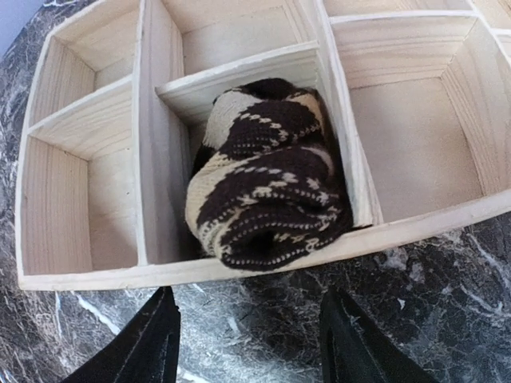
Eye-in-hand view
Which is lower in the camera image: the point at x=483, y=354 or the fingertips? The point at x=483, y=354.
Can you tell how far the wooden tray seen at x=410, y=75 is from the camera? 11.7 centimeters.
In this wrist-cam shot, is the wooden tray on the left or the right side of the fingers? Right.
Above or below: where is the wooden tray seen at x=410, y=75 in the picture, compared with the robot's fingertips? Above.
